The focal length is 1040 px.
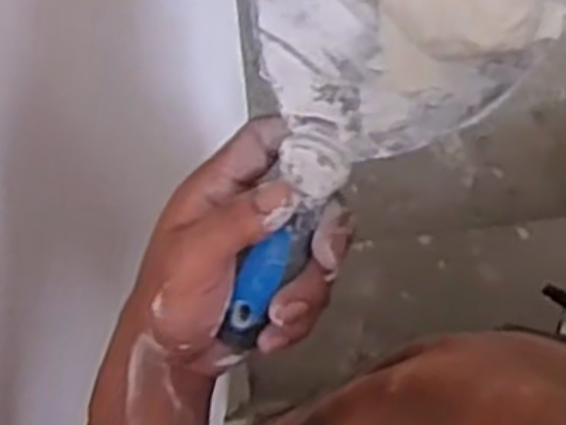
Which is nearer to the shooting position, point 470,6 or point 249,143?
point 470,6

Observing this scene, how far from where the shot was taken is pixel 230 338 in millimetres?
516

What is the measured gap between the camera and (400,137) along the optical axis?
18.86 inches

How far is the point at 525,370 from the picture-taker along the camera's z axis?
46.5 cm

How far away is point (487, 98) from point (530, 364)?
12.3cm

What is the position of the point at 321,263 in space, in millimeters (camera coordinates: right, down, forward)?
(18, 24, 489)

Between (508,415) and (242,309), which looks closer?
(508,415)

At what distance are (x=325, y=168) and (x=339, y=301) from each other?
1.273m

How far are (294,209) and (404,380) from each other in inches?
4.35

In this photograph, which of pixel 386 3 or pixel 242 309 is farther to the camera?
pixel 242 309

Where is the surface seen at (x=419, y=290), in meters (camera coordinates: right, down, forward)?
(0.222, 0.126, 1.680)

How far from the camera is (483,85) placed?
1.524 ft

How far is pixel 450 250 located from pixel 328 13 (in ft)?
4.177

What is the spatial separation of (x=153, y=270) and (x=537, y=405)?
0.620 feet

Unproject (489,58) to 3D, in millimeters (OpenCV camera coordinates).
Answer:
(91, -68, 459)

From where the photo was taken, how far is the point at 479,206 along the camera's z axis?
6.580ft

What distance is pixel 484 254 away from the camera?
1.699m

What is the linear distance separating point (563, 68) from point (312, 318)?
1815 mm

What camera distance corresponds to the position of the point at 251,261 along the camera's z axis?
500 millimetres

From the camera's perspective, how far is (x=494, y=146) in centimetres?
197.9

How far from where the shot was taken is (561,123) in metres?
1.975
